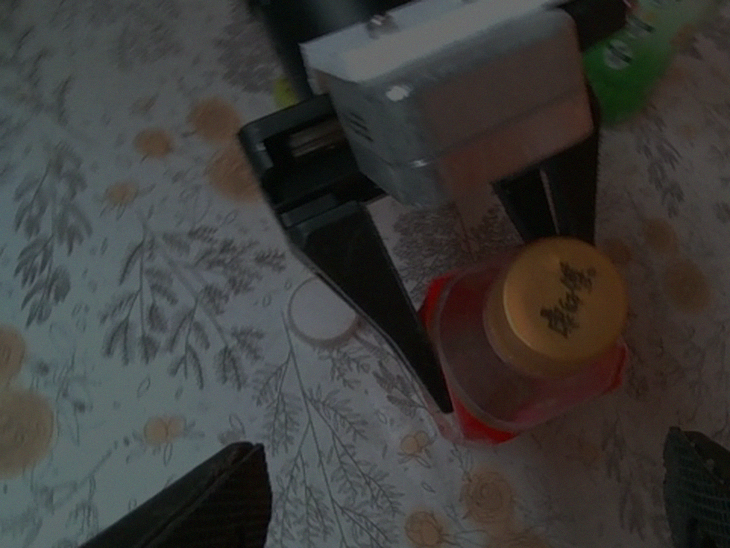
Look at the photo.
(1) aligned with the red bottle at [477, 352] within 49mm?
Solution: yes
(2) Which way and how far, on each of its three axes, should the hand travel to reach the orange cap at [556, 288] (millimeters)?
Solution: 20mm right, 9mm up and 42mm forward
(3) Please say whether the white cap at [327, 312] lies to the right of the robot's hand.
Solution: no
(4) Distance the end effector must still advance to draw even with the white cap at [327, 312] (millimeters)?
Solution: 218mm
